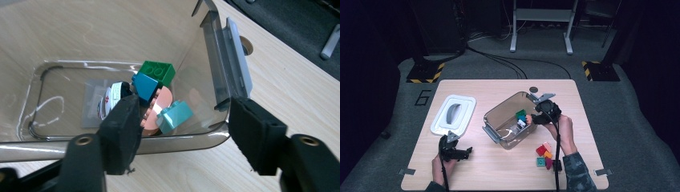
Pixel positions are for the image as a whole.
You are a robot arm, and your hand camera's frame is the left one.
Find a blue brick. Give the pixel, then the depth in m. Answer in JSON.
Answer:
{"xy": [145, 86], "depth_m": 0.226}

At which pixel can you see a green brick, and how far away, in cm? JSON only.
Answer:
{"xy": [156, 71], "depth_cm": 24.7}

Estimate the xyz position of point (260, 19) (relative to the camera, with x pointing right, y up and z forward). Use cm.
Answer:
(74.8, 63.8, 142.9)

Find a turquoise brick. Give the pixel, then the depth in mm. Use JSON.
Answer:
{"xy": [175, 115], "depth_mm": 188}

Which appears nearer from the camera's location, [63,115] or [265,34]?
[63,115]

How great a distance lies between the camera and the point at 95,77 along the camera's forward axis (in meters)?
0.25

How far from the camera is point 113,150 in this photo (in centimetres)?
6.9

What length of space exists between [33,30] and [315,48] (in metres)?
1.85

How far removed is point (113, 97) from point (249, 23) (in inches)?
13.55

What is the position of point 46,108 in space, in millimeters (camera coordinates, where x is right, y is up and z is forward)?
(-159, -17, 224)

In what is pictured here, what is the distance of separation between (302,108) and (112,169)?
0.36 meters

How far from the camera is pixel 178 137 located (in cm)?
11.4

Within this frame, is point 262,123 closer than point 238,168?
Yes

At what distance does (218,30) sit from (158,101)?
108mm

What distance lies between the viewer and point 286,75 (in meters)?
0.34

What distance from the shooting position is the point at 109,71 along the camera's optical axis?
26.1cm

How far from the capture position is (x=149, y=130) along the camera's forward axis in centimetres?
20.8

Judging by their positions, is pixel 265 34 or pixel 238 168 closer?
pixel 238 168

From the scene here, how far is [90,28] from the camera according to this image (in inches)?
11.11

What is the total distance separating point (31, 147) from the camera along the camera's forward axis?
9.6 cm
